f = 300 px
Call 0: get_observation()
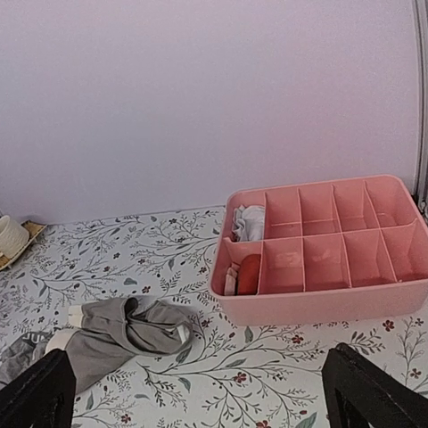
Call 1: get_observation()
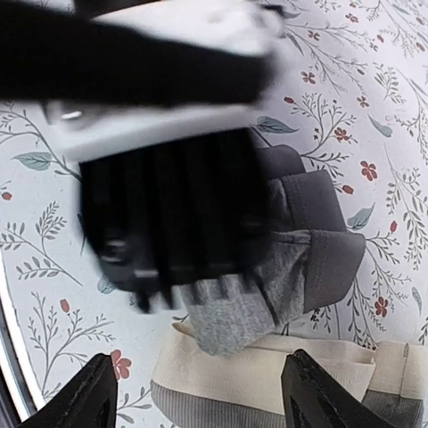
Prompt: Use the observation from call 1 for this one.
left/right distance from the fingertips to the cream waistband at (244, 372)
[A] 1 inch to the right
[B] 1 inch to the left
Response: A

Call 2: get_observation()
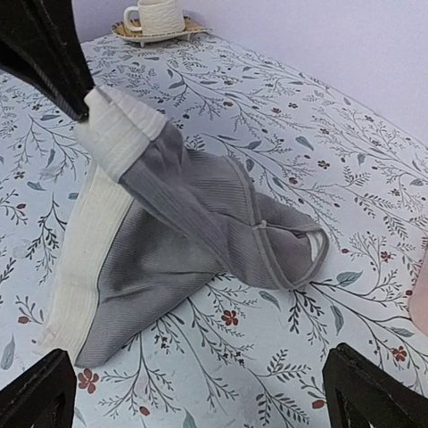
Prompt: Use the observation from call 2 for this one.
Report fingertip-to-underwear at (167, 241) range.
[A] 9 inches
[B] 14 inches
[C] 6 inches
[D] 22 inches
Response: C

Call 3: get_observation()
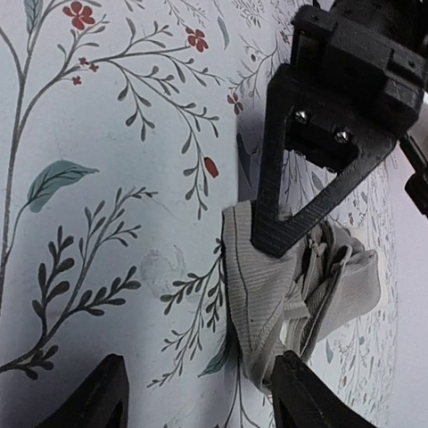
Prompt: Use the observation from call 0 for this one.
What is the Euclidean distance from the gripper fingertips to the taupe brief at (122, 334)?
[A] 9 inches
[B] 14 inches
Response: B

